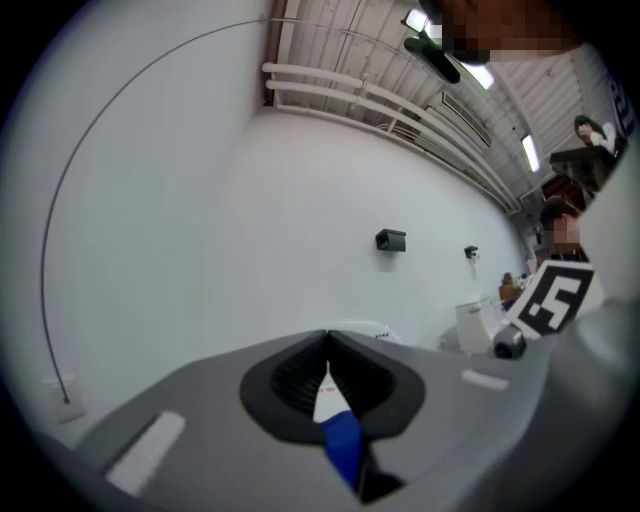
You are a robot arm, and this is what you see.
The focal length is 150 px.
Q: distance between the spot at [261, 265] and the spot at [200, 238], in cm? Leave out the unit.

35.8

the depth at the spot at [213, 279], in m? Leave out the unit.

0.614

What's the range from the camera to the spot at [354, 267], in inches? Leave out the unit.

32.4

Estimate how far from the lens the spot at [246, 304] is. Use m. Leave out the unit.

0.627

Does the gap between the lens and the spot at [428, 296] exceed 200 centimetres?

No.

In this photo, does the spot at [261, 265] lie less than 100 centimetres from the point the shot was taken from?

Yes.

